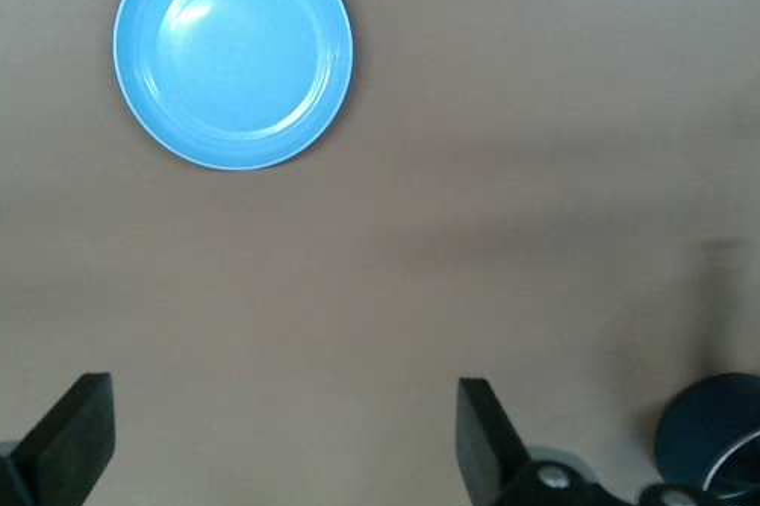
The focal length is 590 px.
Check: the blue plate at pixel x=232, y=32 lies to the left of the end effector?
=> yes
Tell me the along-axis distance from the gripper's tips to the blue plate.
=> roughly 36.2 cm
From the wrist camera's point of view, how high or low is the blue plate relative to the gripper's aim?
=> 14.5 cm up
